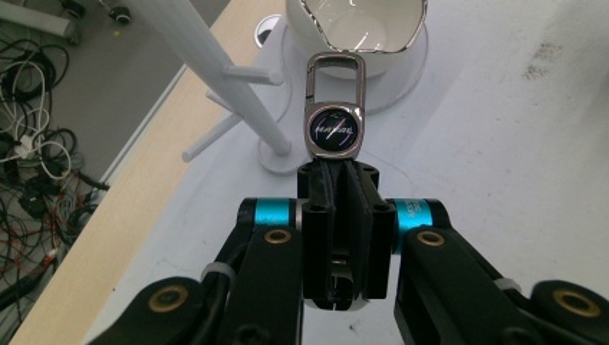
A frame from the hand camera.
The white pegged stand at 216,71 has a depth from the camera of 6.5 inches.
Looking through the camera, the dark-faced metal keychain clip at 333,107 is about 5.5 inches away.
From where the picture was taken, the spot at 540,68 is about 13.1 inches away.
